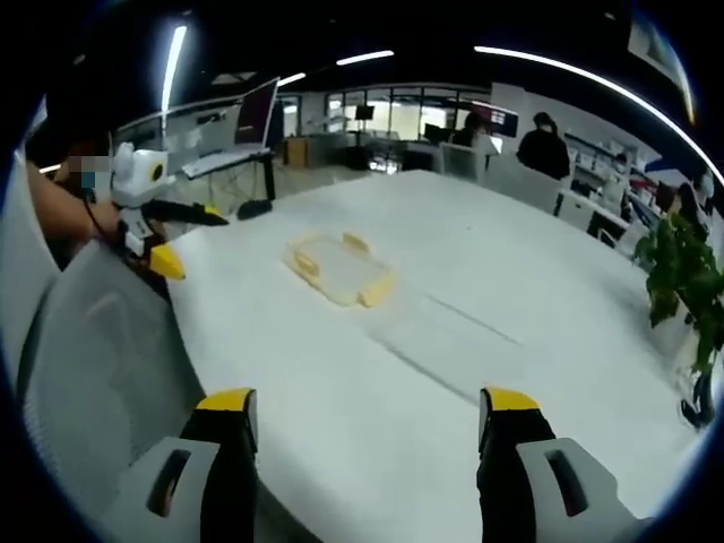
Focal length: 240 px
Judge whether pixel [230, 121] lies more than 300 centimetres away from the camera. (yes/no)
yes
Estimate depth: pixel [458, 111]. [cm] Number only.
378.6
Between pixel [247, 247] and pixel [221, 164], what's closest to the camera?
pixel [247, 247]
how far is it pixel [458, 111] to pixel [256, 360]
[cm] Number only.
541.2
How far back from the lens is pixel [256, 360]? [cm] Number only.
23.1
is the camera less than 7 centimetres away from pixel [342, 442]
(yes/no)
no
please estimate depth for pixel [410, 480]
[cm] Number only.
14.2
